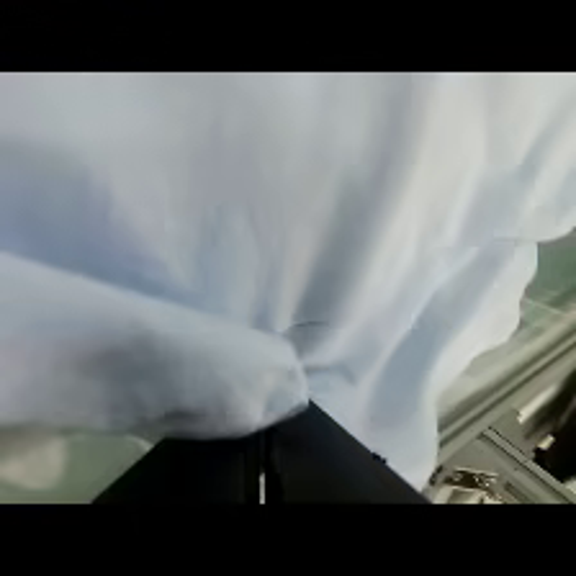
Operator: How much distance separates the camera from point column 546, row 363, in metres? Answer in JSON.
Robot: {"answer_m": 0.398}
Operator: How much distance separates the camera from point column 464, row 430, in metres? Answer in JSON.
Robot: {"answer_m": 0.359}
